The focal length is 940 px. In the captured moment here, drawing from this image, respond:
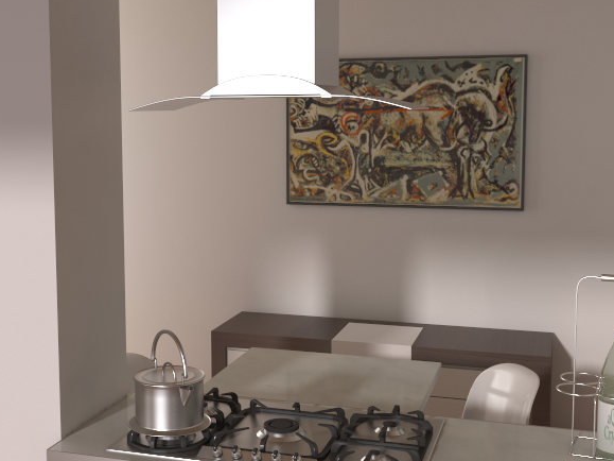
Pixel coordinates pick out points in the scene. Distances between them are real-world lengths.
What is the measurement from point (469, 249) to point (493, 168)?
447 mm

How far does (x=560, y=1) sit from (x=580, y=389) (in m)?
1.99

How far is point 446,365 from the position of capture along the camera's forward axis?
183 inches

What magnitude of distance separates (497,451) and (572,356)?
271 centimetres

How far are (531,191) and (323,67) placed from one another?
286 centimetres

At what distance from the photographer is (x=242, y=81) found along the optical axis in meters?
2.29

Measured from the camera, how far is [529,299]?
5028 millimetres

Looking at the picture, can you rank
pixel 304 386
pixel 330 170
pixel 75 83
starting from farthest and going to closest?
pixel 330 170
pixel 304 386
pixel 75 83

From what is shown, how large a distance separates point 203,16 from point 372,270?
172 cm

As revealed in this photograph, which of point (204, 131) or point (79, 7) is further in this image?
point (204, 131)

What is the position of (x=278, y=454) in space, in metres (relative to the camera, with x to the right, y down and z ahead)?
(-0.07, 0.54, 2.30)

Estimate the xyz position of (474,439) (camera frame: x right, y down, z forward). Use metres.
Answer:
(0.44, 0.55, 2.54)

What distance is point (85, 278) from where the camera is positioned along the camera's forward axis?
101 inches

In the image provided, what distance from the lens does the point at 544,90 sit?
4.87 meters

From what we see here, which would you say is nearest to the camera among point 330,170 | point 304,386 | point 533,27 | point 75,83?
point 75,83

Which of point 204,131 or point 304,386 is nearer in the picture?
point 304,386

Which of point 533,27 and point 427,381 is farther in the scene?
point 533,27

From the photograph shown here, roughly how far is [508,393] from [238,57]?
1.76 meters

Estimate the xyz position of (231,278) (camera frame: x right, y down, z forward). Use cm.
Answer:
(-44, 28, 545)

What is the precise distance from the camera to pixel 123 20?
5420 millimetres

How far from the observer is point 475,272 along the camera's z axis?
16.7 feet

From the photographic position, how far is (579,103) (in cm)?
484

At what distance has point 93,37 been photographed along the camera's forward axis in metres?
2.56
